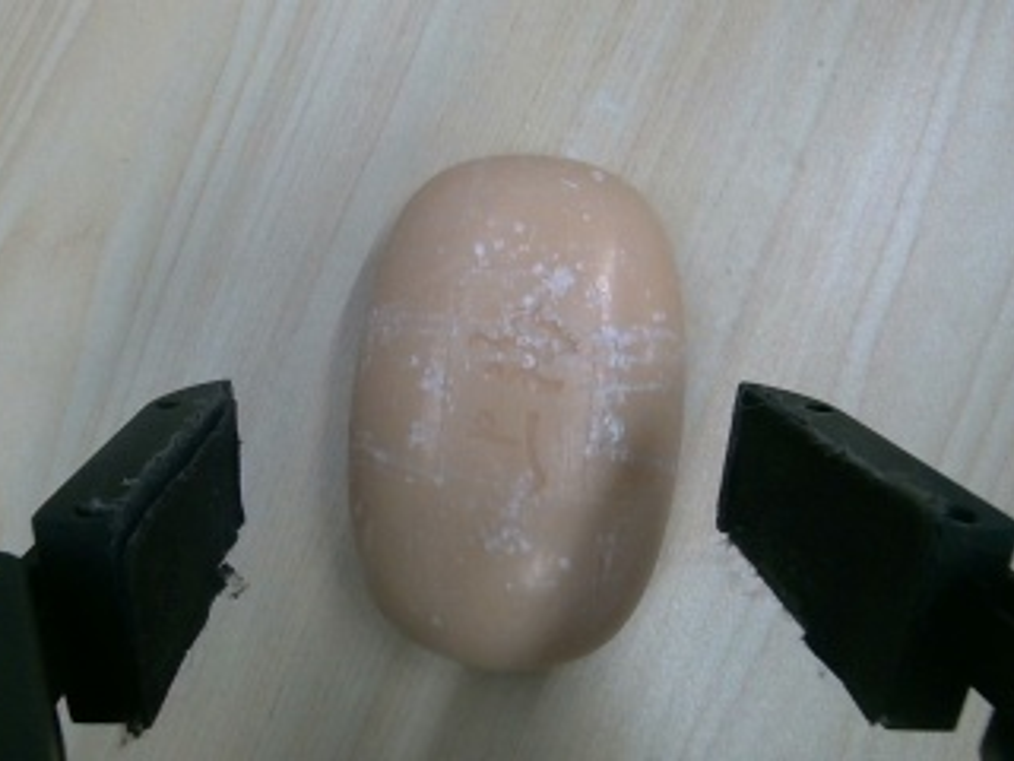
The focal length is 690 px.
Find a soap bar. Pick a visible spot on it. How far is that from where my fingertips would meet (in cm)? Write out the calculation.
Where the fingertips would meet: pixel (480, 426), depth ≈ 11.4 cm
Soap bar: pixel (514, 407), depth ≈ 11.4 cm
Ahead = object depth - fingertip depth = 11.4 - 11.4 = 0.0 cm
Right of the fingertips ≈ 0.6 cm
Down from the fingertips ≈ -0.3 cm
Total distance = √(ahead² + right² + down²) = √(0.0² + 0.6² + (-0.3)²) = 0.7 cm
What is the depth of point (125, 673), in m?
0.067
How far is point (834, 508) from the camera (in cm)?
7.5
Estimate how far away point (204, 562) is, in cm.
8.2
